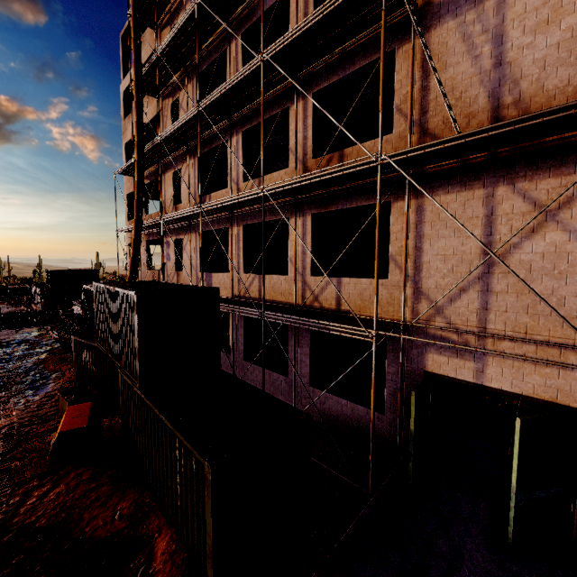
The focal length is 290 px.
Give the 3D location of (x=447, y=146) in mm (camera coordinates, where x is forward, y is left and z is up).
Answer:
(5422, -2991, 2669)

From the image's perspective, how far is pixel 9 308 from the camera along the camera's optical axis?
3862 cm

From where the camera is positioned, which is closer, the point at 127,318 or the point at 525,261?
the point at 525,261

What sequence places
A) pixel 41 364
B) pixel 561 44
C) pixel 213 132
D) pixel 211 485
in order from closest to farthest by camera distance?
pixel 211 485, pixel 561 44, pixel 213 132, pixel 41 364

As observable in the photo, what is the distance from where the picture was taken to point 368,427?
29.2 feet

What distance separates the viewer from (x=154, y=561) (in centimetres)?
574

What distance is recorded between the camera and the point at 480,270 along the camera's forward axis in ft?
21.7

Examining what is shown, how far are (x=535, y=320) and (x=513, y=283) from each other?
2.80 ft

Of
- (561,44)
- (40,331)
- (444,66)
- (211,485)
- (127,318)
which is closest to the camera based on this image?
(211,485)

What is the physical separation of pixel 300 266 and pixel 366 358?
21.4ft

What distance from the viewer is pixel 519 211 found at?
6074 mm

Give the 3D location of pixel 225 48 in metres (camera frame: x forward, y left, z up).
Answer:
(13.09, 2.84, 10.90)

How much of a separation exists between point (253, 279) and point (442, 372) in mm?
7919

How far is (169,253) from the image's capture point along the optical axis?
60.5ft

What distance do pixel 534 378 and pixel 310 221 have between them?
7315 mm

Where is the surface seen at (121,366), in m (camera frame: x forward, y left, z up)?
(9.05, 5.24, -2.45)

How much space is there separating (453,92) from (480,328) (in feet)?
18.3

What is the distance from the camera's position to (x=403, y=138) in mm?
7695

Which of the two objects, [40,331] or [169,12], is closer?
[169,12]

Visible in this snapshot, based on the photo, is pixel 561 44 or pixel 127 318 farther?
pixel 127 318

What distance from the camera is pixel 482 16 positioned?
634 cm

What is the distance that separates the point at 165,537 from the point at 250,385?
3.57 meters

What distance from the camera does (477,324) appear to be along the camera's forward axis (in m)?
6.72
